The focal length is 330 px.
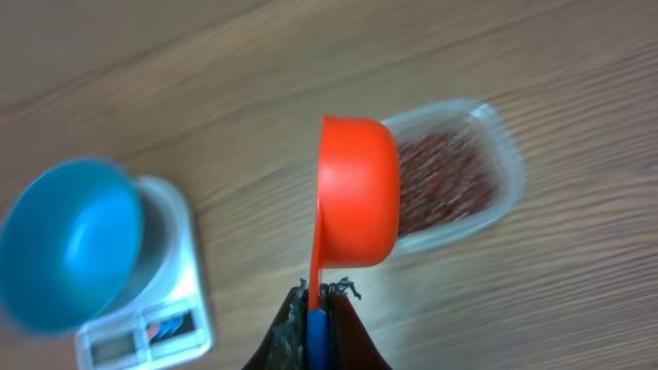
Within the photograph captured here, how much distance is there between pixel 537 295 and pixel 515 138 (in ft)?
0.525

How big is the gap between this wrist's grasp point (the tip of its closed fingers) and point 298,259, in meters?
0.283

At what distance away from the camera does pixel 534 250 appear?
323 mm

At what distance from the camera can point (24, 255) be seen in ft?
1.152

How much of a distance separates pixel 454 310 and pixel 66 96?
62.7cm

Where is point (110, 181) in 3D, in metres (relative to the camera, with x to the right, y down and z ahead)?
(-0.241, -0.002, 0.370)

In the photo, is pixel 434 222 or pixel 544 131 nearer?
pixel 434 222

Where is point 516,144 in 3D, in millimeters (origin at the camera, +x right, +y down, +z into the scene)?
(202, -41, 353)

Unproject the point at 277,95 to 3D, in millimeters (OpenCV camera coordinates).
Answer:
(-64, -115, 434)

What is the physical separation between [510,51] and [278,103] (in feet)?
0.927

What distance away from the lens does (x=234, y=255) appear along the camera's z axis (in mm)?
388

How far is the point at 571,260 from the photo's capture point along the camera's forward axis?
31.4 cm

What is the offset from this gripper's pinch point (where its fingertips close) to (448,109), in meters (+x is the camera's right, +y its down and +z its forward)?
(0.113, -0.103, 0.212)

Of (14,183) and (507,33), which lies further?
(14,183)

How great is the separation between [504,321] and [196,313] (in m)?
0.311

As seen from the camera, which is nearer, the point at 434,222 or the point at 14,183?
the point at 434,222

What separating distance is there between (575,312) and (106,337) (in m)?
0.484

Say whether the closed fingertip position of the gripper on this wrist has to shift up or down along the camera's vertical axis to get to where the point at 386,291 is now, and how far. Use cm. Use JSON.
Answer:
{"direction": "down", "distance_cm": 7.6}

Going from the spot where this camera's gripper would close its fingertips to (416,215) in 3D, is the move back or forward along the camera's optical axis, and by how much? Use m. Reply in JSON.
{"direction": "forward", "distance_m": 0.232}

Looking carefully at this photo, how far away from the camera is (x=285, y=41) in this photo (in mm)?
455

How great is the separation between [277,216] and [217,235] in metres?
0.078

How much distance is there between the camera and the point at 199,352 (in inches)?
13.88

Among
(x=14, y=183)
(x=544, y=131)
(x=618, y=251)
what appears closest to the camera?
(x=618, y=251)

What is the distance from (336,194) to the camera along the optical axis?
0.322ft

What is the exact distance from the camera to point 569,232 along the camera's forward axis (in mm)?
321

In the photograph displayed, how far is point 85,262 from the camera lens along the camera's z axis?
385 mm

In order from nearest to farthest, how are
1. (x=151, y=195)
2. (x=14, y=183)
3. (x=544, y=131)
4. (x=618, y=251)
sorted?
(x=618, y=251) < (x=544, y=131) < (x=151, y=195) < (x=14, y=183)
